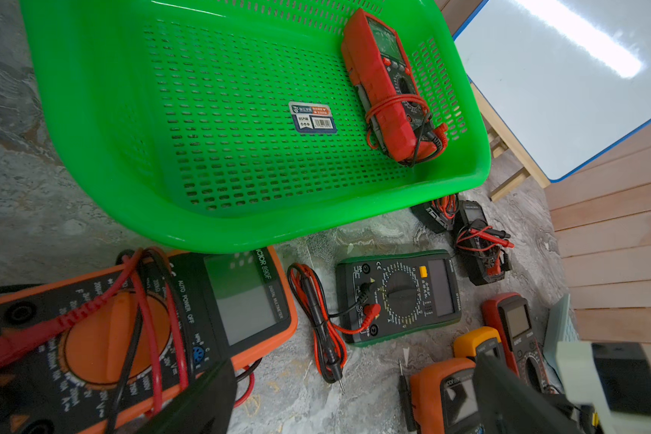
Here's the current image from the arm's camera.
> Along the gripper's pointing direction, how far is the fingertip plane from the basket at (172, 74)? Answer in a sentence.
The remaining forward travel before the fingers are even with the basket at (172, 74) is 187 mm.
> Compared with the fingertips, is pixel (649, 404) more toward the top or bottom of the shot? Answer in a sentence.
Pixel (649, 404) is closer to the bottom edge than the fingertips.
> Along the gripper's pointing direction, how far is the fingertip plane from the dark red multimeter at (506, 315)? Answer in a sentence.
The remaining forward travel before the fingers are even with the dark red multimeter at (506, 315) is 199 mm.
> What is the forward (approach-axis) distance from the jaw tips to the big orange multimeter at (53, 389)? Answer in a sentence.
The along-axis distance from the fingertips to the big orange multimeter at (53, 389) works out to 8 mm.
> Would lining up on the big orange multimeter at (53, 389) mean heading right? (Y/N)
N
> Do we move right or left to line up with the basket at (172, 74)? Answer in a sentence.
Relative to the end effector, the basket at (172, 74) falls on the left.
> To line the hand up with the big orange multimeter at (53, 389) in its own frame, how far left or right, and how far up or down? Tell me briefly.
It's 136 mm left and 26 mm down.
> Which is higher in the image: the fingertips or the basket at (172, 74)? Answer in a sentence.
In the image, the basket at (172, 74) appears higher than the fingertips.
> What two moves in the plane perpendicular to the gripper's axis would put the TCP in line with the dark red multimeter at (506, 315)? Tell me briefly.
It's 210 mm right and 178 mm down.
